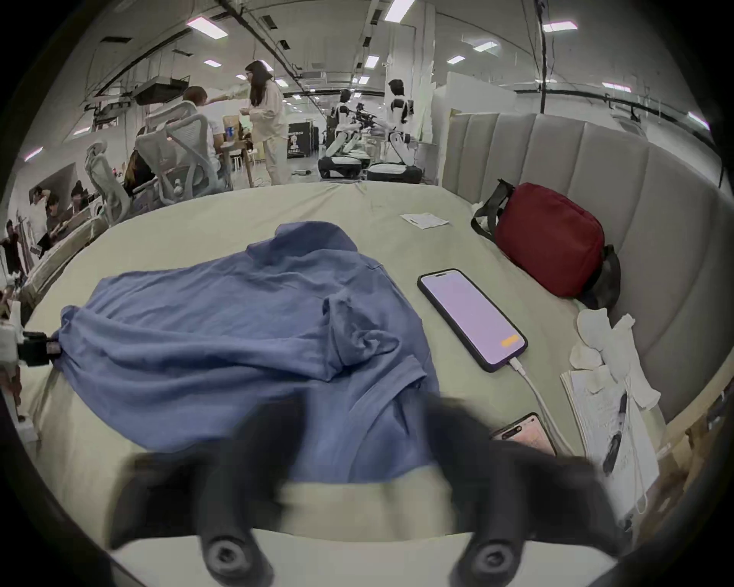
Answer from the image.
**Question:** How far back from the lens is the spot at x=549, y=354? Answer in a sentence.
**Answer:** I'd say 0.201 m.

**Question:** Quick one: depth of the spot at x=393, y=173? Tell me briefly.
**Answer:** About 2.401 m.

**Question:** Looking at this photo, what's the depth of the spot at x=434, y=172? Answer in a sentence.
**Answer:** The depth is 2.641 m.

